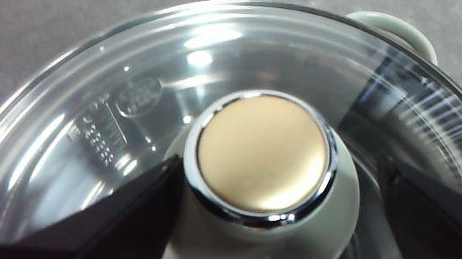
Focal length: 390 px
To bring the tool in line with the lid at x=97, y=120, nudge it left.
The depth of the lid at x=97, y=120 is 198 mm.
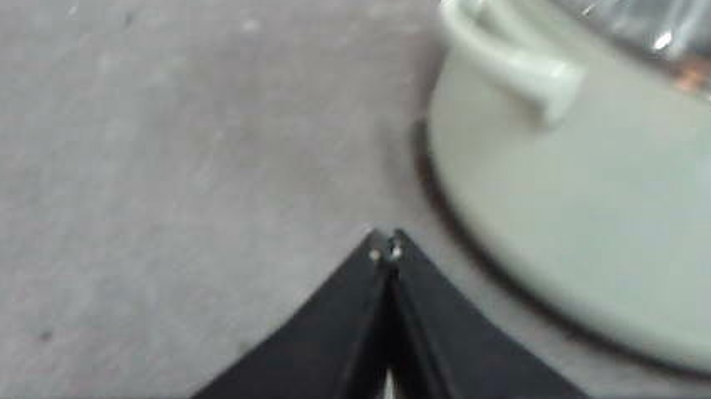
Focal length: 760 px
To bring the tool in line with the pot at x=669, y=104, nudge it right.
The depth of the pot at x=669, y=104 is 268 mm.
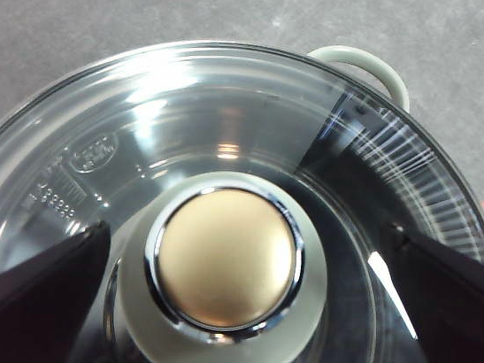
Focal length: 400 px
The depth of the lid at x=251, y=251 is 115 mm.
